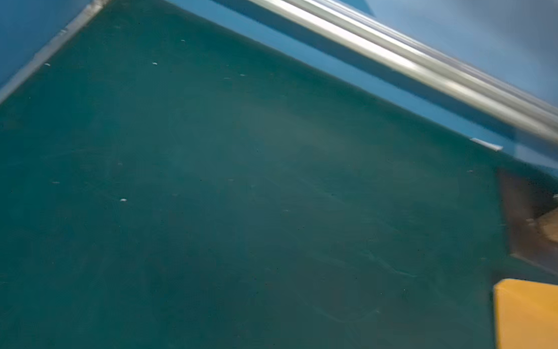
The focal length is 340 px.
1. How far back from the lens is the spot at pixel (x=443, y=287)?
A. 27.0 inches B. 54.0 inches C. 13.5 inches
C
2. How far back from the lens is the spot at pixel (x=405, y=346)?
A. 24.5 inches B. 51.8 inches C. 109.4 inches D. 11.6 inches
D
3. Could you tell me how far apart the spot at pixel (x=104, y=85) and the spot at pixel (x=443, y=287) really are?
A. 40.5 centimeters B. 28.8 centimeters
A
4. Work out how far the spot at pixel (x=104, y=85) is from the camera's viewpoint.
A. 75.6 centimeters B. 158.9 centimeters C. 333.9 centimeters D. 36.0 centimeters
D
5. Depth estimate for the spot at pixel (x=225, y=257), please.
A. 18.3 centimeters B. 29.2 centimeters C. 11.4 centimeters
B
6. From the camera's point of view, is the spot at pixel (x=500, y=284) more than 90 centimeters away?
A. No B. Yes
A
